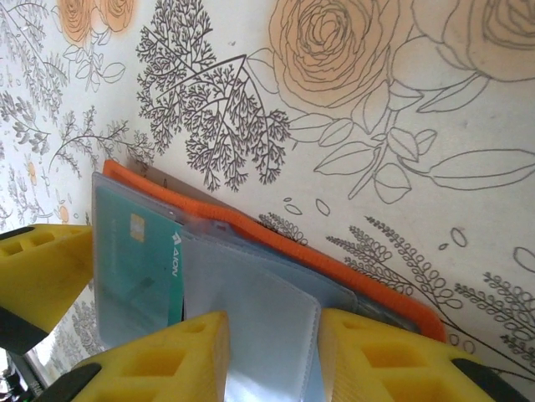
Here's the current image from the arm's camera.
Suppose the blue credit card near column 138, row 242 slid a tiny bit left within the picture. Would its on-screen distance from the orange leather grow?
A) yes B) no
A
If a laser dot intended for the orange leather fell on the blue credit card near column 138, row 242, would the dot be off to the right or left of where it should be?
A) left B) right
A
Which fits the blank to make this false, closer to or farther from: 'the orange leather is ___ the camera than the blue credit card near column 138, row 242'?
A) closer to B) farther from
B
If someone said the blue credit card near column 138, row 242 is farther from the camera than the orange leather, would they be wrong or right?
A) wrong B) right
B
